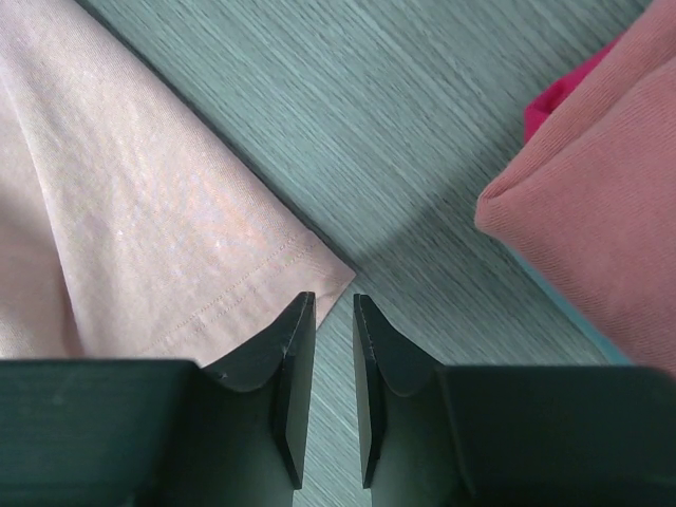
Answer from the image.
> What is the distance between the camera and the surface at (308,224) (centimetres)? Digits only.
17.1
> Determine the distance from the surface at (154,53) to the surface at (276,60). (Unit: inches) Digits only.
2.1
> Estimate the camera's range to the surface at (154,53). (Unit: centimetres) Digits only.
16.7
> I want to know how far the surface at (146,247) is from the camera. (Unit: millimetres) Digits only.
184
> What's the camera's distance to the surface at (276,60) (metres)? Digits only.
0.156
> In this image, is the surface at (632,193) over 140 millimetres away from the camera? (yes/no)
no
